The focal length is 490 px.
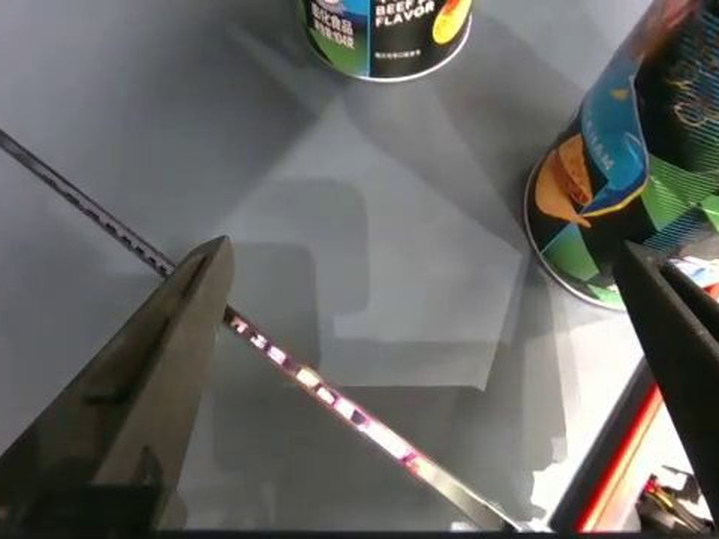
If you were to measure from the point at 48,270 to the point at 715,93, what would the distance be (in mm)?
193

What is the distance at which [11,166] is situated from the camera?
18.8 centimetres

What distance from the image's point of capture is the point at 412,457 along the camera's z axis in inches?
5.94

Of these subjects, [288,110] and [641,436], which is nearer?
[641,436]

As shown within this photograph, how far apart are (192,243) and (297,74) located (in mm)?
78

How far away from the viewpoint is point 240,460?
15.3 cm

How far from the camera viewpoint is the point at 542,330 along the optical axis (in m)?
0.160

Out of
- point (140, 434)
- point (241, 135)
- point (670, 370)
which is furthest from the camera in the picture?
point (241, 135)

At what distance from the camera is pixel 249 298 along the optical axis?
16.9 centimetres

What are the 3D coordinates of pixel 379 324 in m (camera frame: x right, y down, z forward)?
(0.007, 0.018, 0.164)

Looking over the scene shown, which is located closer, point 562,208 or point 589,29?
point 562,208

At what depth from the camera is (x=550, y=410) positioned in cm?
15.2

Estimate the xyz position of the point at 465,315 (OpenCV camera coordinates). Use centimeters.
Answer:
(3.5, 1.5, 16.3)

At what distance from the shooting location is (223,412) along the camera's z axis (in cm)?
15.8

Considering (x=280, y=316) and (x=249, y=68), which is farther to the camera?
(x=249, y=68)

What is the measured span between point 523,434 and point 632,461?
3.4 centimetres

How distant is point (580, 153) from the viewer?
129mm

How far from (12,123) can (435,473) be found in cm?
19.5

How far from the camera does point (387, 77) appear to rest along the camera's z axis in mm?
191

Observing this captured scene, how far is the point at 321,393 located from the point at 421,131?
0.334 ft

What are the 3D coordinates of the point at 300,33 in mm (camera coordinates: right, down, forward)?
(-24, -94, 203)

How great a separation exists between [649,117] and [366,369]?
0.105 m

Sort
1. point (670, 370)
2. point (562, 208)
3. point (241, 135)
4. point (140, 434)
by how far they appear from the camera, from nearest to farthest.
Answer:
point (140, 434), point (670, 370), point (562, 208), point (241, 135)
